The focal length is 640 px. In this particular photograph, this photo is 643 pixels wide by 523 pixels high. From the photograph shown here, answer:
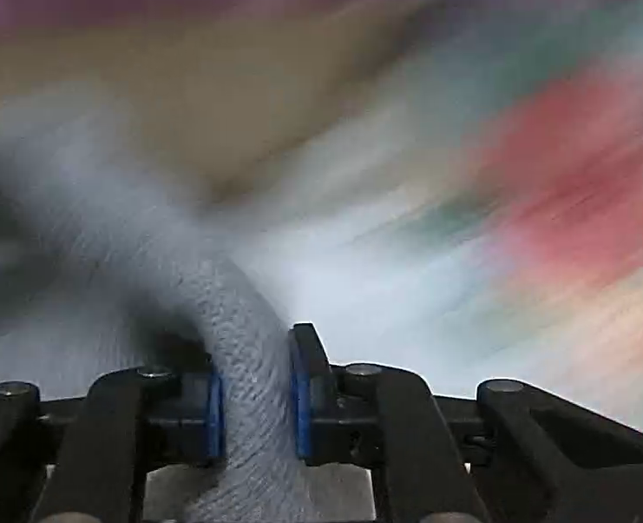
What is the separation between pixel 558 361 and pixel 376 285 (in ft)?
0.41

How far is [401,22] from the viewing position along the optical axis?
360 mm

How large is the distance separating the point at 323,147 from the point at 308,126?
17mm

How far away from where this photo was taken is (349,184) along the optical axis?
40.2 centimetres

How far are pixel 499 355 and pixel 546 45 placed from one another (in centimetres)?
18.7

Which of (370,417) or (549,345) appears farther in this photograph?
(549,345)

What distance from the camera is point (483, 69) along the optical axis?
1.230 feet

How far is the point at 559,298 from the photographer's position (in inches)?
16.37

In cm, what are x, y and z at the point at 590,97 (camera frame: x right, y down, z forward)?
(17.6, -10.1, 38.2)

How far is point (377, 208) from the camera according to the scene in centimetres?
40.2

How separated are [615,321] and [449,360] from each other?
0.452 feet

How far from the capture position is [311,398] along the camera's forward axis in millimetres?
101

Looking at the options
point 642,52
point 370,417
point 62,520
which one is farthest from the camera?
point 642,52

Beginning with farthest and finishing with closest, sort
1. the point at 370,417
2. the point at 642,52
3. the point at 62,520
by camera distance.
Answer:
the point at 642,52 > the point at 370,417 > the point at 62,520

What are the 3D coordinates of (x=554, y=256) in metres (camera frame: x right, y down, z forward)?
(0.161, -0.001, 0.428)

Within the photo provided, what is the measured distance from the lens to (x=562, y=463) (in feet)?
0.24

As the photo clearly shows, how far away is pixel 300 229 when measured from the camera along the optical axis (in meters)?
0.37

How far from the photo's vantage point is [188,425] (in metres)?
0.09

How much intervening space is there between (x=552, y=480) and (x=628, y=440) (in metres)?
0.02

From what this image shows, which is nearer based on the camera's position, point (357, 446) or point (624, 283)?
point (357, 446)

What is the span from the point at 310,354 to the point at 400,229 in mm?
293

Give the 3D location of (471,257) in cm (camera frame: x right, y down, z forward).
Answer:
(9.7, -0.1, 41.0)

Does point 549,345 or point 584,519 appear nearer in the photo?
point 584,519
